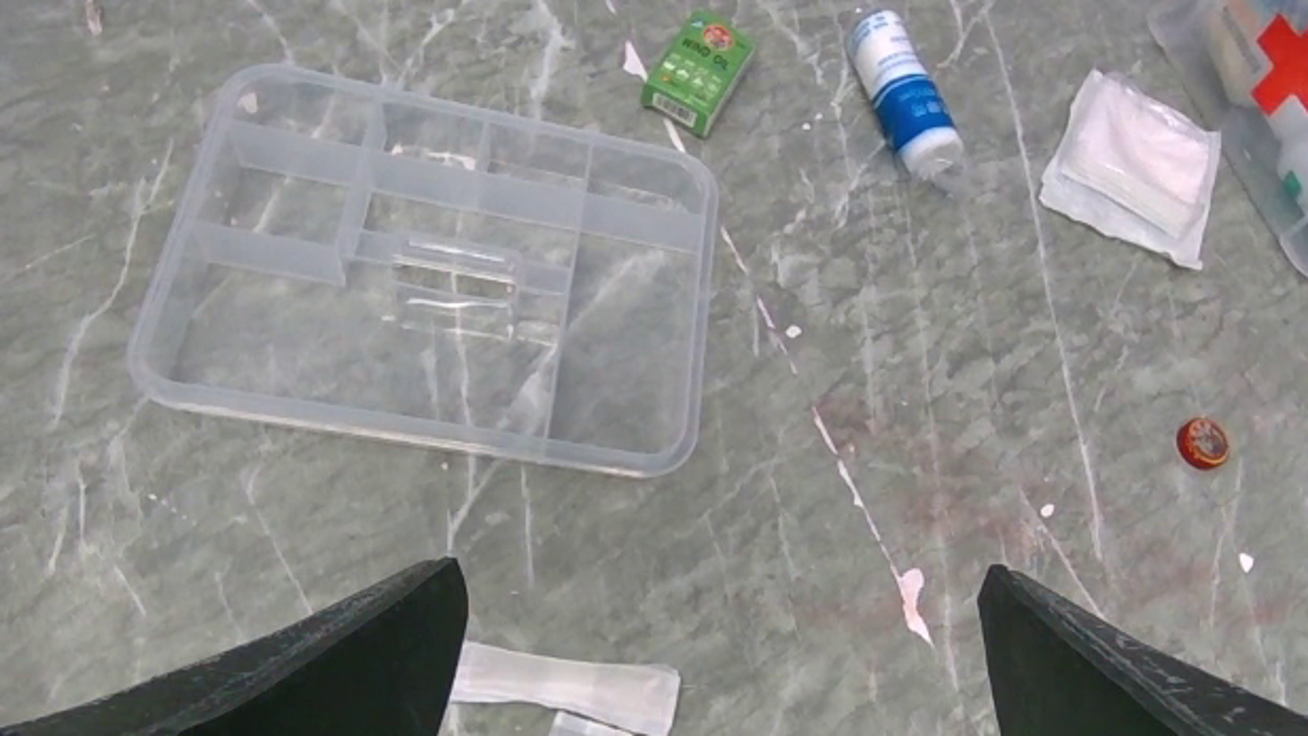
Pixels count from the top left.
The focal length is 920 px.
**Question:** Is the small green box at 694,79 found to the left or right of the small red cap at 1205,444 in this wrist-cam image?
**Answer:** left

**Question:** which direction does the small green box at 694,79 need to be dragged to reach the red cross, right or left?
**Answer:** right

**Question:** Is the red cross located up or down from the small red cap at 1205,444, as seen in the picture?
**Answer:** up

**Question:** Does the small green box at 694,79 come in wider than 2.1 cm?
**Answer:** Yes.

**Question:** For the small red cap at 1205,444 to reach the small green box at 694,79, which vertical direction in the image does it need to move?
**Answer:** up

